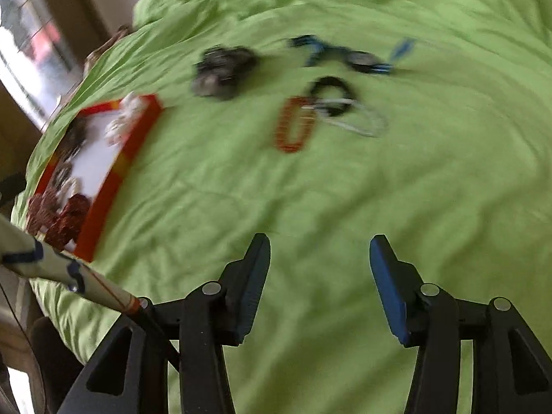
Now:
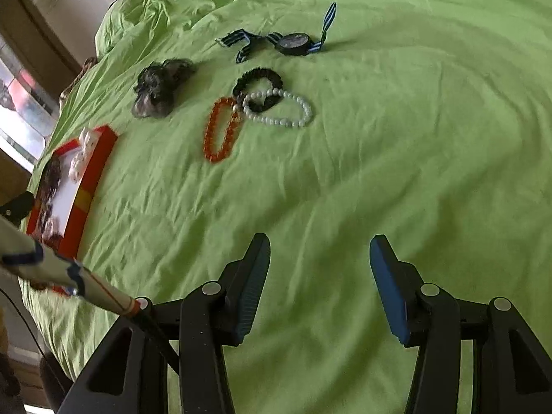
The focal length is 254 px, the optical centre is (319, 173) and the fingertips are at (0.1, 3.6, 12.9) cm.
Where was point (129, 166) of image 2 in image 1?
[186, 141]
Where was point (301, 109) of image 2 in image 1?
[374, 122]
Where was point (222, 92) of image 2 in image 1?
[294, 90]
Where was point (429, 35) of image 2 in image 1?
[476, 79]
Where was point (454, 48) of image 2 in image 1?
[495, 95]
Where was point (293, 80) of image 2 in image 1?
[364, 95]
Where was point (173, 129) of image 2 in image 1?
[241, 114]
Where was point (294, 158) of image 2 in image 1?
[370, 162]
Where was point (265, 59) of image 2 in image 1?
[337, 70]
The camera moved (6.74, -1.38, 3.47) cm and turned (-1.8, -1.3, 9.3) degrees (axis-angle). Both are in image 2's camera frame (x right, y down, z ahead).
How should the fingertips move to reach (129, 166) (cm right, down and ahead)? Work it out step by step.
Match in image 1: (186, 141)
Lens distortion: too large to triangulate
Estimated depth ~ 24.7 cm
Right of the camera ~ -23.2 cm
Down from the camera ~ -0.8 cm
From the fingertips = (right, down, depth) - fingertips = (-23.2, -0.8, 24.7) - (0.1, 3.6, 12.9) = (-23.3, -4.4, 11.8) cm
Between the fingers? no
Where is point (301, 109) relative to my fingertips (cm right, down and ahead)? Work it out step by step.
Match in image 1: (374, 122)
Lens distortion: small
With the camera's turn undone = (374, 122) rotated by (1.8, 1.3, -9.3) degrees = (371, 105)
Shift in x = 371 - 301 = 70 px
Pixels from centre = 371 - 319 = 52 px
Depth = (focal length * move right - pixels from centre * move ahead) / shift = (254 * 6.74 - 52 * 3.47) / 70 = (1711.96 - 180.44) / 70 = 1531.52 / 70 = 21.9 cm
Right of the camera = (x - centre x) * depth / focal length = (301 - 319) * 21.9 / 254 = -1.6 cm
Down from the camera = (y - centre y) * depth / focal length = (109 - 173) * 21.9 / 254 = -5.5 cm
From the fingertips = (right, down, depth) - fingertips = (-1.6, -5.5, 21.9) - (0.1, 3.6, 12.9) = (-1.7, -9.1, 9.0) cm
Between the fingers? no
